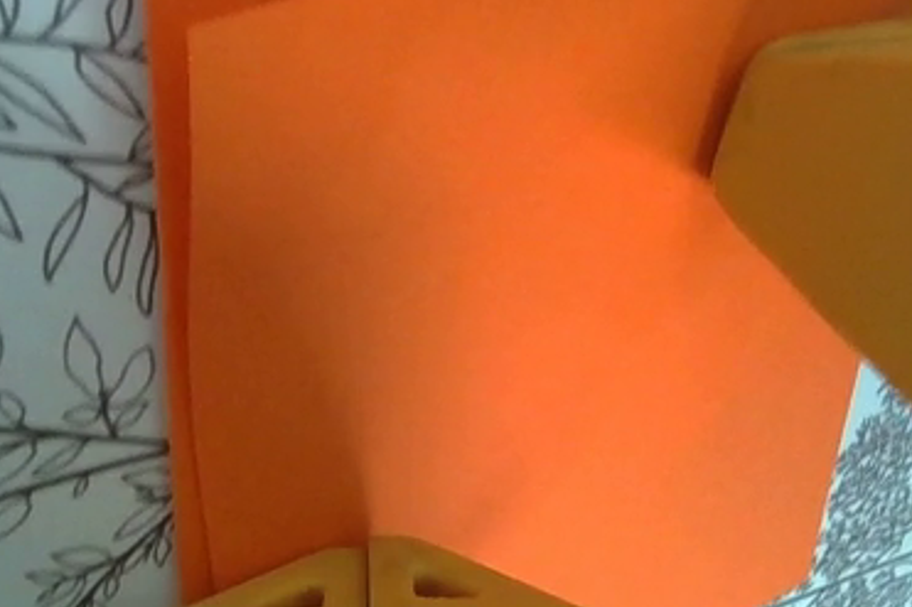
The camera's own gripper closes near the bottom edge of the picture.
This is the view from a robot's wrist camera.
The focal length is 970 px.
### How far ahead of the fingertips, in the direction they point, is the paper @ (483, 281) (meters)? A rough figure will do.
0.01

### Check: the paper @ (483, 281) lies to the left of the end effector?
no

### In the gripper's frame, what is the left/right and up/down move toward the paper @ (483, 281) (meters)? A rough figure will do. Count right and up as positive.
[0.01, 0.03]

